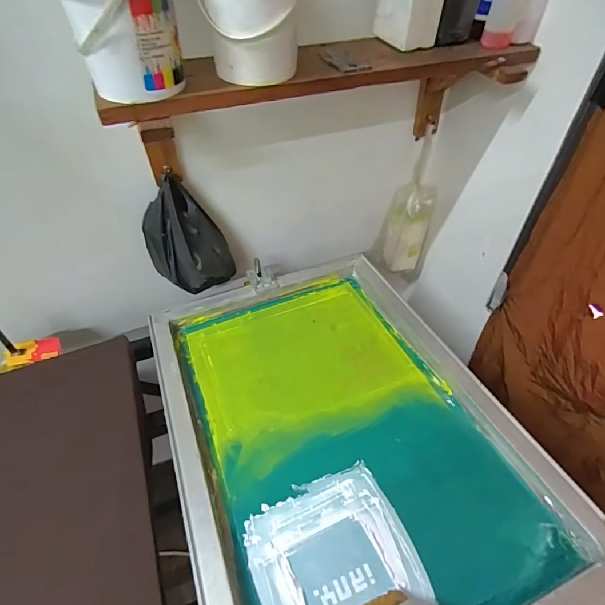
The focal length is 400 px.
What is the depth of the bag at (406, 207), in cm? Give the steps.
Edge pixels: (432, 125), (391, 271)
Real size ≈ 37.3 cm
Size in pixels = √((432 − 391)² + (271 − 125)²) = 152 px
Depth = focal length × real size ÷ size in pixels = 400 × 37.3 ÷ 152 = 98.2 cm
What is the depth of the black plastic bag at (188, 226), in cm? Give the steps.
Edge pixels: (160, 182), (235, 274)
Real size ≈ 22.9 cm
Size in pixels = √((235 − 160)² + (274 − 182)²) = 119 px
Depth = focal length × real size ÷ size in pixels = 400 × 22.9 ÷ 119 = 77.0 cm
